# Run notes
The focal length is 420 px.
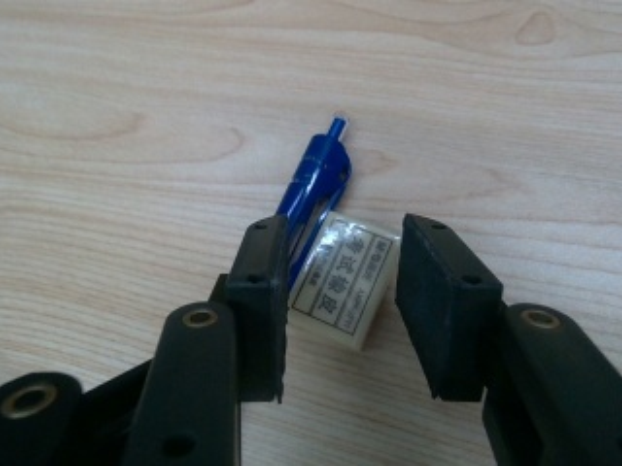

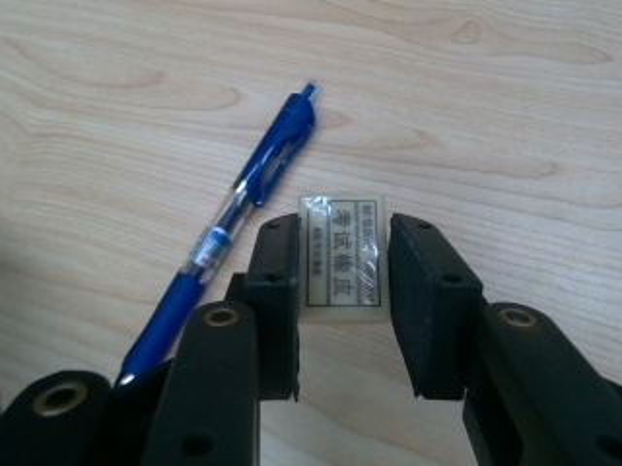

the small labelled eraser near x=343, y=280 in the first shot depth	11.0cm
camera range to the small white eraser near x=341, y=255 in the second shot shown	11.2cm
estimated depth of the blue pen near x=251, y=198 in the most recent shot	16.1cm
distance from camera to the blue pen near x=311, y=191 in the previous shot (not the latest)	12.3cm
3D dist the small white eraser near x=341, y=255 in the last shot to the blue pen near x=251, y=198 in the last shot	6.1cm
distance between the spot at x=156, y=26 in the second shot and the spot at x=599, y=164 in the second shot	21.0cm
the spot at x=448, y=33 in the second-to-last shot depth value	14.7cm
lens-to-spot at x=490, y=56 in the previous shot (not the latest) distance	14.2cm
